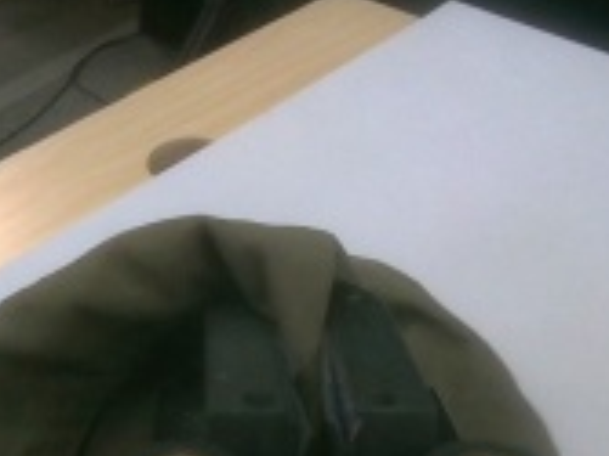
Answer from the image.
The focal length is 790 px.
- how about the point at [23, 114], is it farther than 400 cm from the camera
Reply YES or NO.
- NO
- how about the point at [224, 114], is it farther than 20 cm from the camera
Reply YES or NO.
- YES
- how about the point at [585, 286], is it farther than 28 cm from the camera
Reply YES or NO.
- YES
